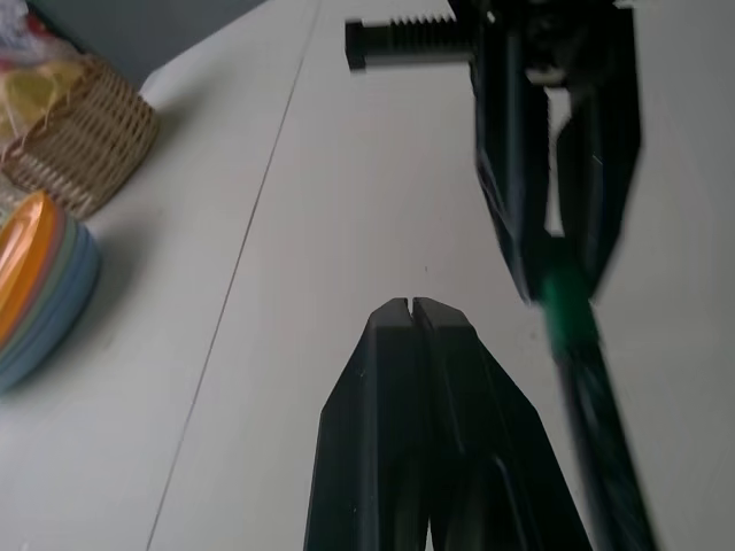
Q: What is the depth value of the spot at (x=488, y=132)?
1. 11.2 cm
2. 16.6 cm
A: 1. 11.2 cm
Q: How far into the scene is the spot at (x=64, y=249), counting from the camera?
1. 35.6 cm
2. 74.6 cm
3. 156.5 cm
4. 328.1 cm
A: 1. 35.6 cm
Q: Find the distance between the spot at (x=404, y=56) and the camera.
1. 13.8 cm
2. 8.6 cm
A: 1. 13.8 cm
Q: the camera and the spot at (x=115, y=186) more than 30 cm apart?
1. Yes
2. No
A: 1. Yes
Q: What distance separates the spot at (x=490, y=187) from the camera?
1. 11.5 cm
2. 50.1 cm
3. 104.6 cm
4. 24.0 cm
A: 1. 11.5 cm
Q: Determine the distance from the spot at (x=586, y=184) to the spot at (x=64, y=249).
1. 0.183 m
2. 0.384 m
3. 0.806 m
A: 2. 0.384 m
